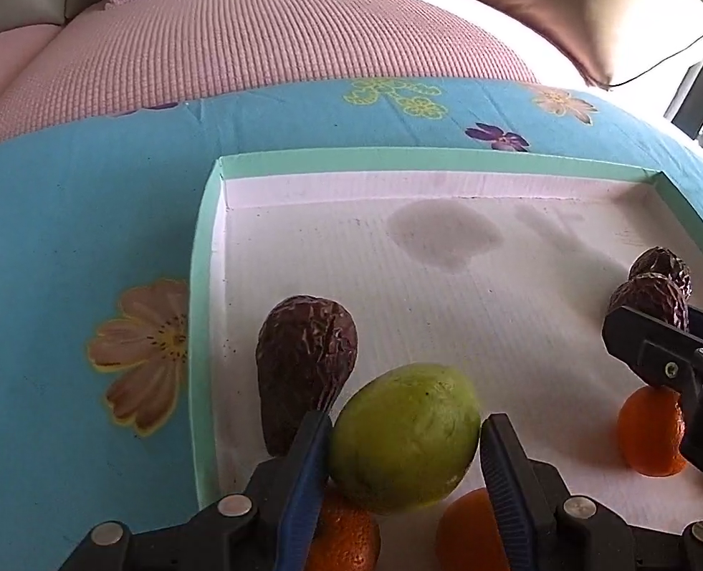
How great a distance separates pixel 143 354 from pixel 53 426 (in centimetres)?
5.1

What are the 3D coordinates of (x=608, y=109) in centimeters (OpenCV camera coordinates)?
(26.5, -19.2, 38.0)

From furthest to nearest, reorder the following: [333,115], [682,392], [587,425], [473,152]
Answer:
[333,115] → [473,152] → [587,425] → [682,392]

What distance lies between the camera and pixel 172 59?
34.4cm

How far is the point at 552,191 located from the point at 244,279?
0.623 feet

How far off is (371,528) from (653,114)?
54.5 cm

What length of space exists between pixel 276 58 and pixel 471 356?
1.043ft

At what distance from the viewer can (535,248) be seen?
22.0 centimetres

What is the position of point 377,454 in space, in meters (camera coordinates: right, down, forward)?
(0.005, 0.039, 0.097)

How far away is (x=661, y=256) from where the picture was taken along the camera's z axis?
0.601ft

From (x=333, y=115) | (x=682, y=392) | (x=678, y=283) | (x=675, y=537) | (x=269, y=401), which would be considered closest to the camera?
(x=675, y=537)

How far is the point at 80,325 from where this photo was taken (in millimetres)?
171

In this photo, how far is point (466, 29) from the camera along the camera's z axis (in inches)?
17.76

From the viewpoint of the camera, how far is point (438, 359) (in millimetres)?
172

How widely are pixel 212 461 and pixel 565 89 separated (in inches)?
18.13

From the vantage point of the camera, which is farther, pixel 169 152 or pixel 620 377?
pixel 169 152

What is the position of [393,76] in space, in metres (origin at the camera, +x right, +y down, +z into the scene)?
(0.034, -0.195, 0.376)

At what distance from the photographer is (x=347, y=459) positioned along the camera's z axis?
100 mm

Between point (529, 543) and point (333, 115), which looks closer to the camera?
point (529, 543)

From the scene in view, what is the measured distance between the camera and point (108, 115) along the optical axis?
276mm

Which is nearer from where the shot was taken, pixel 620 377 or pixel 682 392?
pixel 682 392

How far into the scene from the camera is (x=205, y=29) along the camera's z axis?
1.254 ft

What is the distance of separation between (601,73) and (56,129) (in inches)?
23.61
